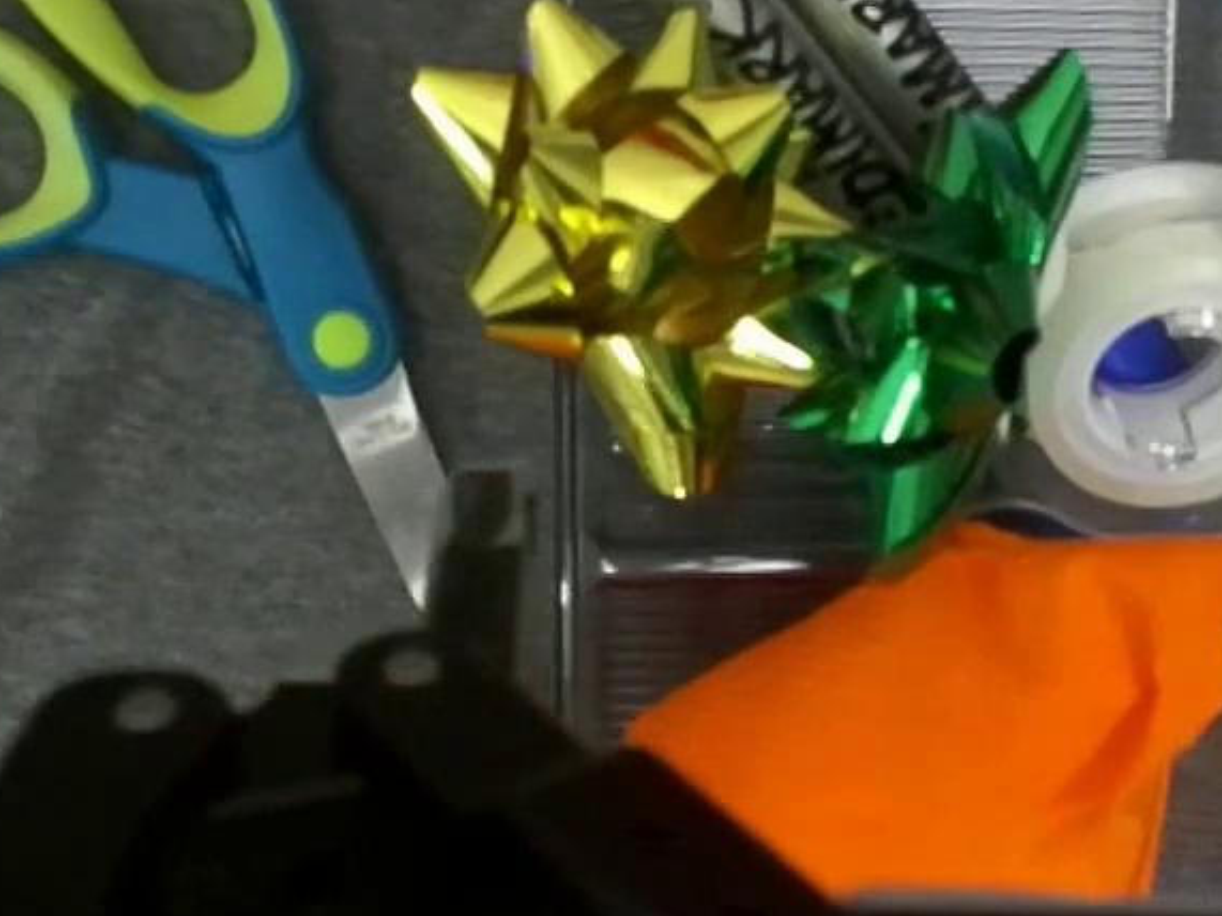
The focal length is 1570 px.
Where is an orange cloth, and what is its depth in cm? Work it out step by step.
Position in the image: (936, 741)
Opposite edges: (649, 711), (1220, 711)
Size in the image = 1220 − 649 = 571 px
Physical size ≈ 8.2 cm
Distance = focal length × physical size ÷ size in the image = 1570 × 8.2 ÷ 571 = 22.5 cm
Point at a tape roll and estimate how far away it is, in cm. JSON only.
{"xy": [1203, 360], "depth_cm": 23.8}
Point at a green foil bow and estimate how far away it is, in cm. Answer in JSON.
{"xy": [919, 324], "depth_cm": 19.7}
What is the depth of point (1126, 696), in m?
0.222
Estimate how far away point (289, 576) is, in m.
0.289
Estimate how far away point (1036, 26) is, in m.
0.287
